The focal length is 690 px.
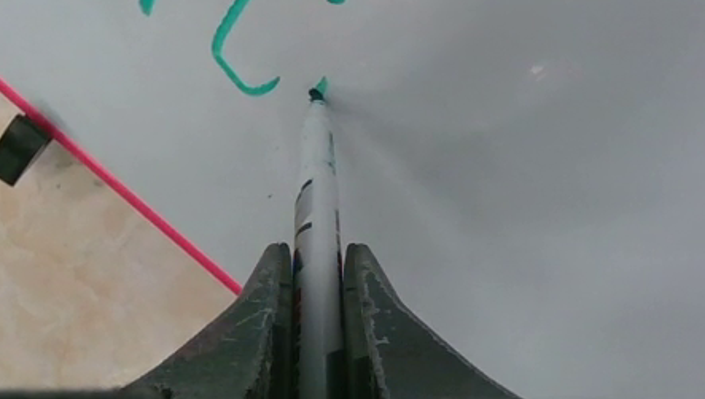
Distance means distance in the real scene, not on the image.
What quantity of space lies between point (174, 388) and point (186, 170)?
0.546 feet

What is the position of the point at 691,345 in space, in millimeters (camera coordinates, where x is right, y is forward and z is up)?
(89, 182, -38)

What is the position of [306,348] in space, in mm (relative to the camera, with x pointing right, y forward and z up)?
(-6, 95, -20)

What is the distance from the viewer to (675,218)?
16.7 centimetres

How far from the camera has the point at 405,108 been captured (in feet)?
0.576

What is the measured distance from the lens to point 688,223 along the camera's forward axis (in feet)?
0.546

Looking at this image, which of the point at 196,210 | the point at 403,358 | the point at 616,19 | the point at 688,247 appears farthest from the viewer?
the point at 196,210

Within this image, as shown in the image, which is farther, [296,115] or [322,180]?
[296,115]

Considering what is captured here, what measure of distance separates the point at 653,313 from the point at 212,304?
0.584ft

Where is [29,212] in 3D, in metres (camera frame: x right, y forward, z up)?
(-0.133, 0.281, -0.005)

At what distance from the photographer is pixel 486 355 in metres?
0.212

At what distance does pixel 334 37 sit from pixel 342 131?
1.12 inches

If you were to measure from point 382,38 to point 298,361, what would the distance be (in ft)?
0.314

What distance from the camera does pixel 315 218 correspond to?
14.1cm

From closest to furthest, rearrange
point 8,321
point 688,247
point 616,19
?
point 616,19, point 688,247, point 8,321

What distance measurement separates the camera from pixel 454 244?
197 millimetres

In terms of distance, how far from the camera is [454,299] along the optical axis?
20.8 cm

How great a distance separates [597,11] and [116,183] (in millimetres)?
177

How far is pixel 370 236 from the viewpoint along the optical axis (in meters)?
0.206

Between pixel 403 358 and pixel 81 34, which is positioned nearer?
pixel 403 358

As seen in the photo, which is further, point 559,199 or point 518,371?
point 518,371

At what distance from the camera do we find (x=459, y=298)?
0.678 ft
